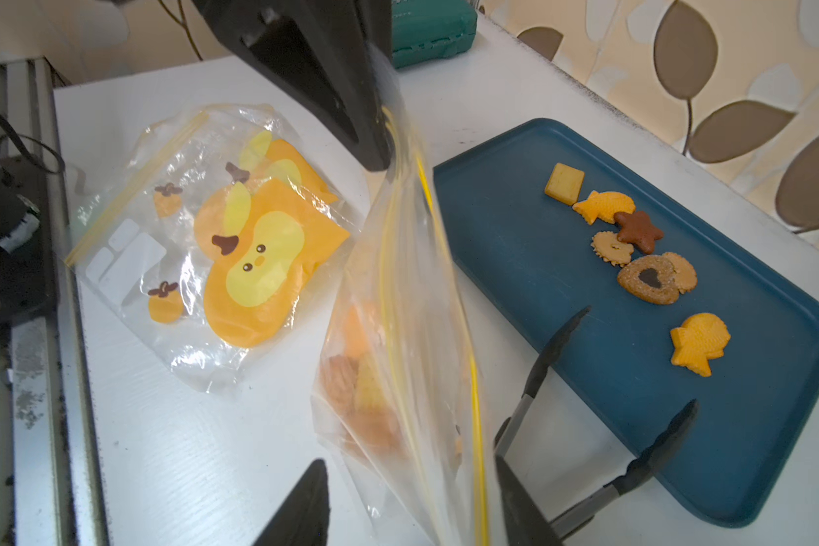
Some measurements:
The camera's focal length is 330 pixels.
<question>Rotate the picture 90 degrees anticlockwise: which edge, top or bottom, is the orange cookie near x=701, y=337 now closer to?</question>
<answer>top</answer>
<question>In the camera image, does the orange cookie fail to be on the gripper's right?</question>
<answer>no</answer>
